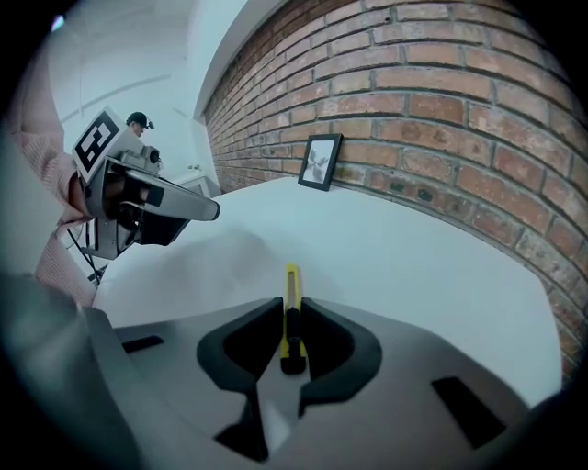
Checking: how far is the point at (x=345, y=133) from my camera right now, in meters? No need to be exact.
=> 0.29 meters
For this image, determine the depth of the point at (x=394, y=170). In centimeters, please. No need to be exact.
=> 25 centimeters
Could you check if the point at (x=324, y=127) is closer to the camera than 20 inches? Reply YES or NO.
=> YES
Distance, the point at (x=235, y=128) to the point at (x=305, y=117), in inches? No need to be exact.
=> 25 inches
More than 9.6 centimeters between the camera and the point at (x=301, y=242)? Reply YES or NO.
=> YES
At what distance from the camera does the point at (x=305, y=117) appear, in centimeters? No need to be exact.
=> 35 centimeters
